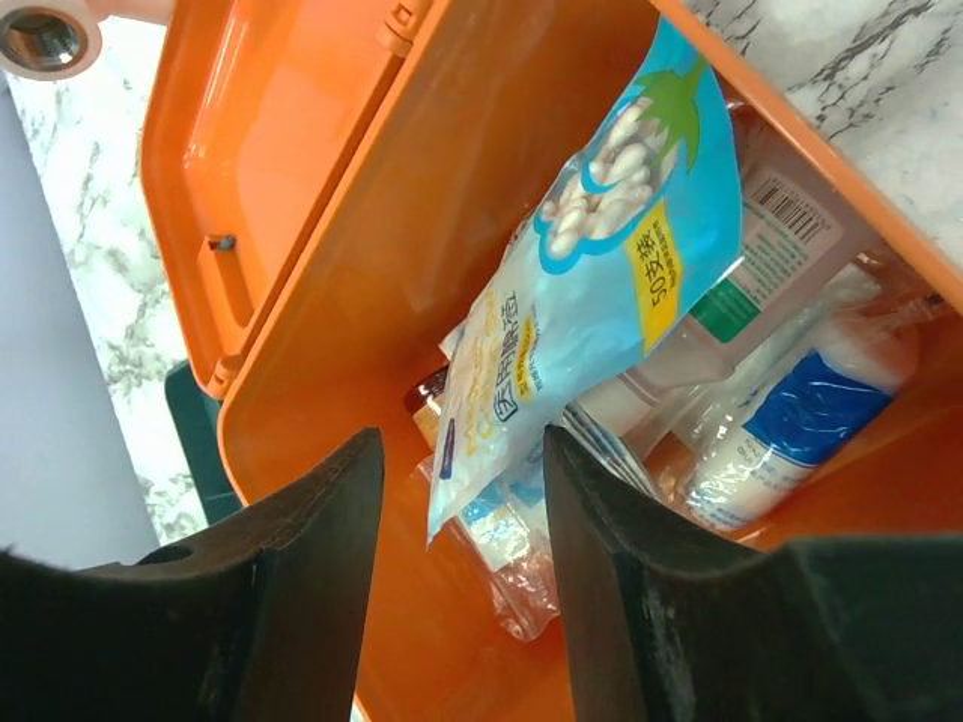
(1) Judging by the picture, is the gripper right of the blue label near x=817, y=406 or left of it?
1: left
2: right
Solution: 1
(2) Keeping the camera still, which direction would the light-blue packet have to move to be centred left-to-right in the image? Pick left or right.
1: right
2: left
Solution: 2
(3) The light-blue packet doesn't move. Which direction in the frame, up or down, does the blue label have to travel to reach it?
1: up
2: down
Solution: 1
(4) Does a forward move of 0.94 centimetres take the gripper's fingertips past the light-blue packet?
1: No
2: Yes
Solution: 1
